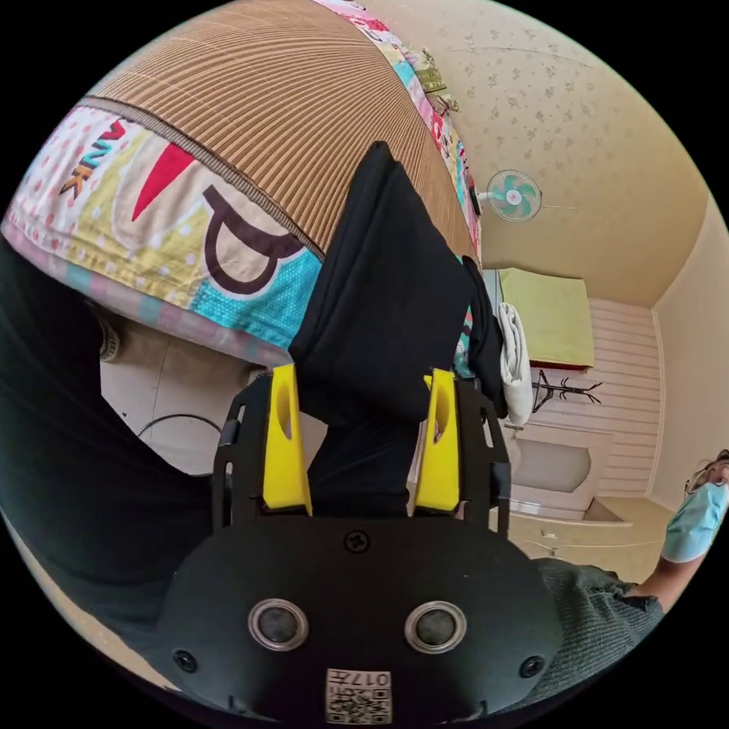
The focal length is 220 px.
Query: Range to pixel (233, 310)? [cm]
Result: 17.6cm, roughly.
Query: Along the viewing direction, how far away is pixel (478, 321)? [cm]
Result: About 60.0cm from the camera.
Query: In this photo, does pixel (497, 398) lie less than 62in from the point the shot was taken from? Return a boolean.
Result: True
